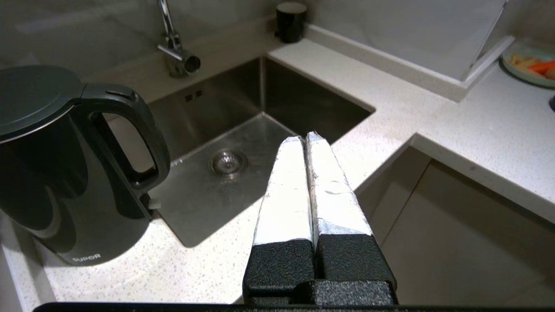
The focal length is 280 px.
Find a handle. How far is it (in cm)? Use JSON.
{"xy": [112, 99], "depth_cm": 27.4}
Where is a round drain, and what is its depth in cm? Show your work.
Position in the image: (228, 163)
Endpoints: (211, 160), (247, 165)
Apparent span = sqrt((247 - 211)^2 + (165 - 160)^2) = 36 px
Real span ≈ 10.3 cm
Depth = focal length * real span / apparent span = 280 * 10.3 / 36 = 80.1 cm
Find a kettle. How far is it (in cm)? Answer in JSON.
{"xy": [74, 189], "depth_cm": 29.9}
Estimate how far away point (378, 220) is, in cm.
86.8
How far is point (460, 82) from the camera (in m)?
0.661
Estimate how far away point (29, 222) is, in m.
0.300
